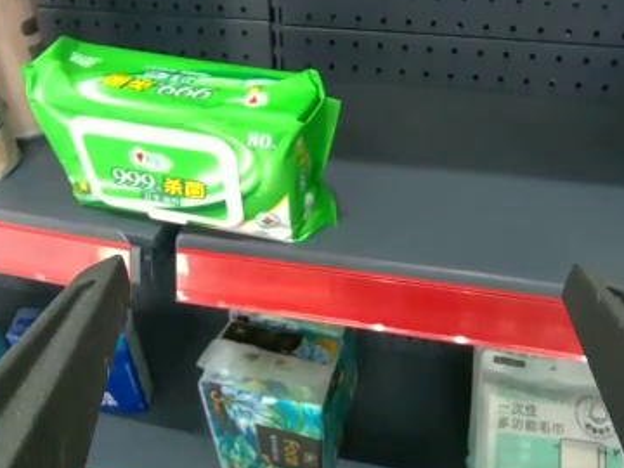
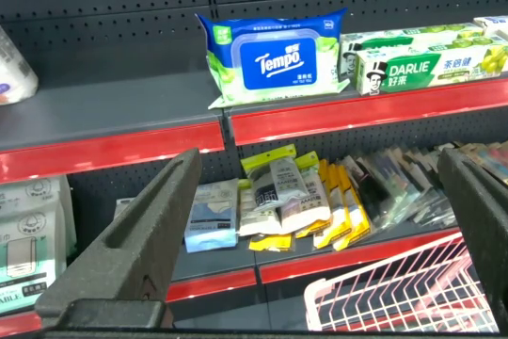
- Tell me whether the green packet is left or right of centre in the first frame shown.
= left
